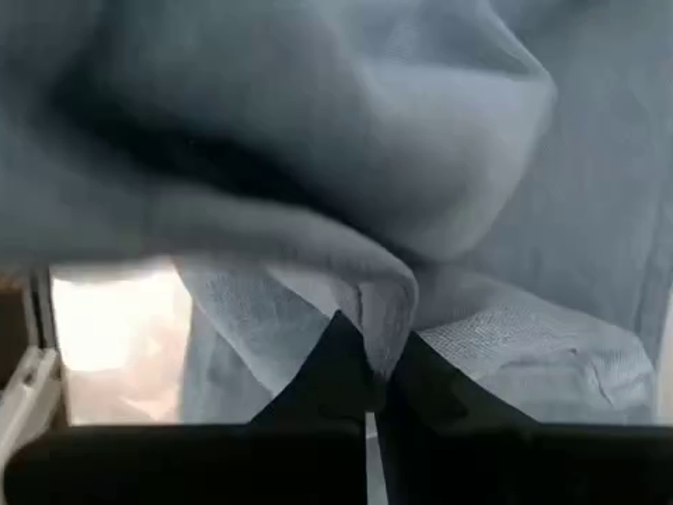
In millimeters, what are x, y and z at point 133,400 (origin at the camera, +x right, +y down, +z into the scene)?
(-116, 84, 253)

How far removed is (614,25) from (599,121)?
0.108 feet

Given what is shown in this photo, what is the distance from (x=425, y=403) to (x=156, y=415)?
0.756 ft

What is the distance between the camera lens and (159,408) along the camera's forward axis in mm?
251

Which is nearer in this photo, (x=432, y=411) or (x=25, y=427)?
(x=432, y=411)

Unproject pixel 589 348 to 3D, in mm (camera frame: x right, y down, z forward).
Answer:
(96, 36, 174)

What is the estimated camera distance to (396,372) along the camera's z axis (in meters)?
0.076

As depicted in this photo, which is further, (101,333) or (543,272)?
(101,333)

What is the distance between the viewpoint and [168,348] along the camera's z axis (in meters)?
0.245

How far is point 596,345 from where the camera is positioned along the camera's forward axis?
0.574 feet

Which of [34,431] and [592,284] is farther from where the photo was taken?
[34,431]

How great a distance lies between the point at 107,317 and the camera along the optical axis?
25.2cm

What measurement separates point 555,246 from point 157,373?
0.208 metres

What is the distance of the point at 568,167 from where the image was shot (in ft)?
0.563

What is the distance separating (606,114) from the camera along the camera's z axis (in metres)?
0.169

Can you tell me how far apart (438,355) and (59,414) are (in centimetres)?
27.0

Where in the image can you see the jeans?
(391, 312)

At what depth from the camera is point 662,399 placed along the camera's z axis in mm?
188
